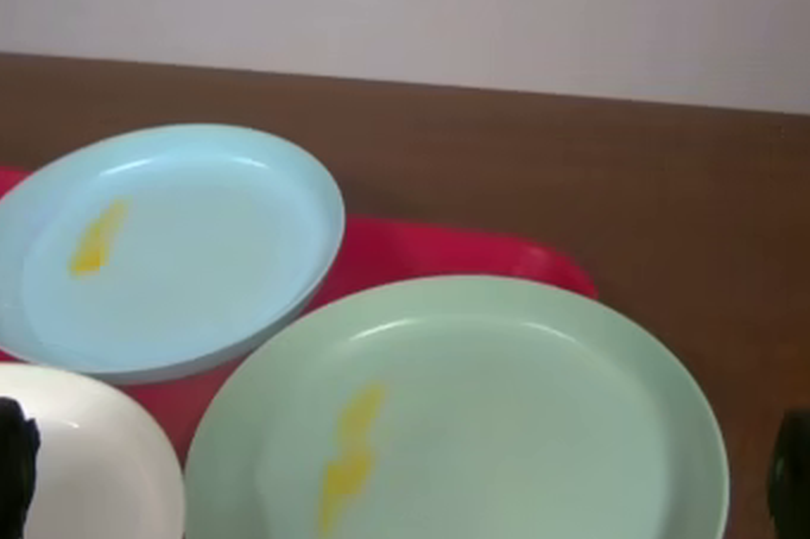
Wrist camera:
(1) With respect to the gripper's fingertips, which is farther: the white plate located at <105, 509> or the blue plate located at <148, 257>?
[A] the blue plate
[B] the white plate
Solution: [A]
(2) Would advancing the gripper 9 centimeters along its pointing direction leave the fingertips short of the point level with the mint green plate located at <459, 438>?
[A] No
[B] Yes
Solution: [B]
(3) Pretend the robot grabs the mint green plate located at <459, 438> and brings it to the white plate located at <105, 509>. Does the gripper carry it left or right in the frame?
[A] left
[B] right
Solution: [A]
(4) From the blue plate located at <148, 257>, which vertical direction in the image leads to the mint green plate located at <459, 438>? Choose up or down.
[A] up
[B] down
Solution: [B]
